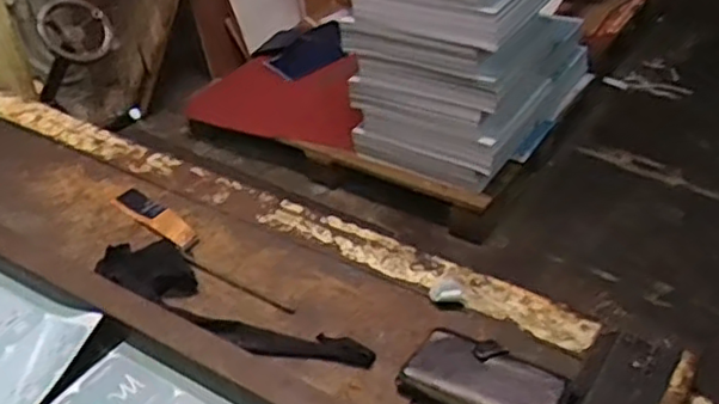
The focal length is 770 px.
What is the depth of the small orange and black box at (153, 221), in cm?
99.7
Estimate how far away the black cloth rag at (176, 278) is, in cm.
84.5
